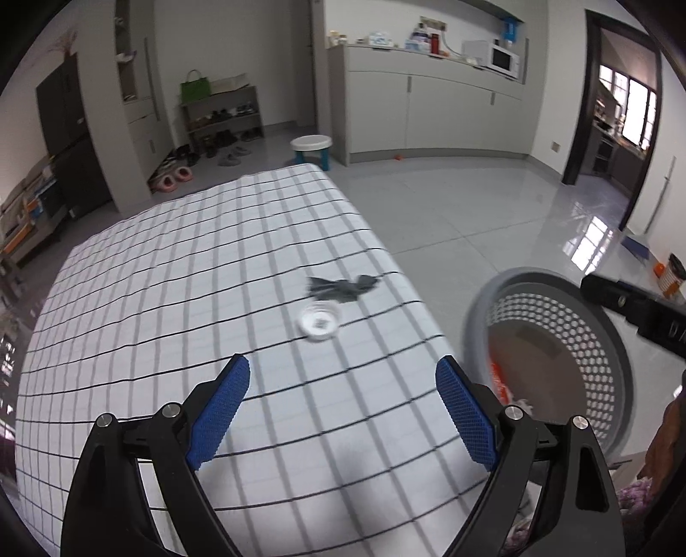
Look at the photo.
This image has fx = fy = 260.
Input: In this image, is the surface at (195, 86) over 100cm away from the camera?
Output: Yes
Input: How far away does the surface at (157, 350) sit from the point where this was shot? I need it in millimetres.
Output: 232mm
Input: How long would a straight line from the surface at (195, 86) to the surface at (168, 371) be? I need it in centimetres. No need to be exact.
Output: 278cm
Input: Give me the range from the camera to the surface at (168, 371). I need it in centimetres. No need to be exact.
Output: 22cm
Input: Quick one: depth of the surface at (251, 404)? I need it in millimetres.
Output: 201mm
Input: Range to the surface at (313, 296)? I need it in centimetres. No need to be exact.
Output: 28cm
